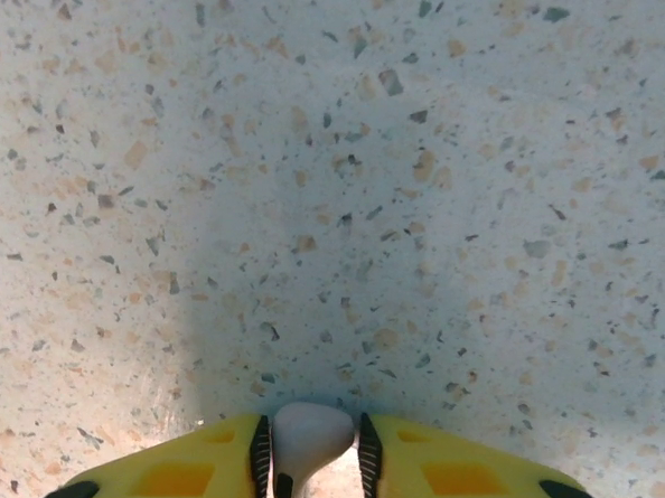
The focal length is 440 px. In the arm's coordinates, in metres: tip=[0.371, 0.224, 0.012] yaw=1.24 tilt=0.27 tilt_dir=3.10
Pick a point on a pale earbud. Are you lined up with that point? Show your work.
Pale earbud: pixel (312, 433)
Where the gripper would land: (314, 435)
Error right in the image ≈ 0.001 m
Error up in the image ≈ 0.004 m
Image right, in the arm's axes = (cos(yaw), sin(yaw)) = (cos(1.24), sin(1.24)) = (0.325, 0.946)
Image up, in the arm's axes = (-sin(yaw), cos(yaw)) = (-0.946, 0.325)
Move = error right * image right + error up * image up = 0.001 * (0.325, 0.946) + 0.004 * (-0.946, 0.325) = (-0.003, 0.002) m
New position = tip + move = (0.371, 0.224) + (-0.003, 0.002) = (0.368, 0.226) m
Distance to move = sqrt((-0.003)^2 + 0.002^2) = 0.004 m
Lined up (within 0.02 m)? 0.004 < 0.02, so yes
